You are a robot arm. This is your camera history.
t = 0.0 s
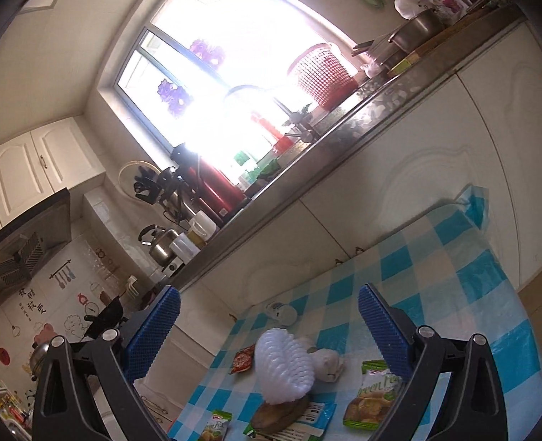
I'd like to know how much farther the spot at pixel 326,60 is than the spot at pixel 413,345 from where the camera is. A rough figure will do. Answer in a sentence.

The offset in depth of the spot at pixel 326,60 relative to the spot at pixel 413,345 is 23 inches.

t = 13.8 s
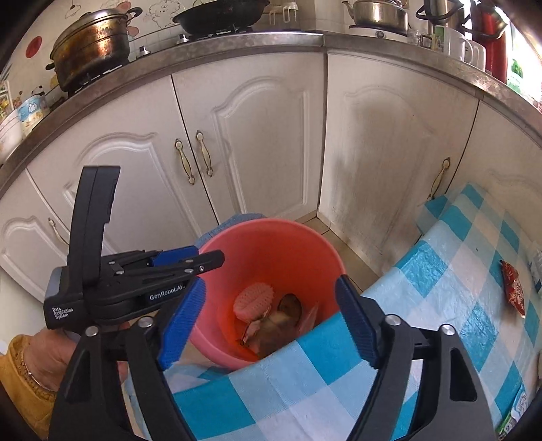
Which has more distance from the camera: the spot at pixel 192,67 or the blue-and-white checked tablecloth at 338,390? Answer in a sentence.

Of the pair the blue-and-white checked tablecloth at 338,390 and the spot at pixel 192,67, the one farther out is the spot at pixel 192,67.

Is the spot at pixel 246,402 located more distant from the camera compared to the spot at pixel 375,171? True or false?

False

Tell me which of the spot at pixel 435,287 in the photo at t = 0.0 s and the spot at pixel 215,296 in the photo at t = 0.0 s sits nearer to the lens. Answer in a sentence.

Between the spot at pixel 435,287 in the photo at t = 0.0 s and the spot at pixel 215,296 in the photo at t = 0.0 s, the one closer to the camera is the spot at pixel 435,287 in the photo at t = 0.0 s.

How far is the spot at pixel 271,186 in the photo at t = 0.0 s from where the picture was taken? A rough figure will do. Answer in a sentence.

The spot at pixel 271,186 in the photo at t = 0.0 s is at a depth of 16 inches.

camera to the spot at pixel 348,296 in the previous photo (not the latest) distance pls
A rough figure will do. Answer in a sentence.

Measured from the camera, the spot at pixel 348,296 in the previous photo (not the latest) is 13 inches away.

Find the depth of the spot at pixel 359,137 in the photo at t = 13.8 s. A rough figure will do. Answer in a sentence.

The distance between the lens and the spot at pixel 359,137 in the photo at t = 13.8 s is 20 inches.

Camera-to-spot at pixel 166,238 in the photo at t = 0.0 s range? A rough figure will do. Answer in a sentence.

Measured from the camera, the spot at pixel 166,238 in the photo at t = 0.0 s is 39 inches away.

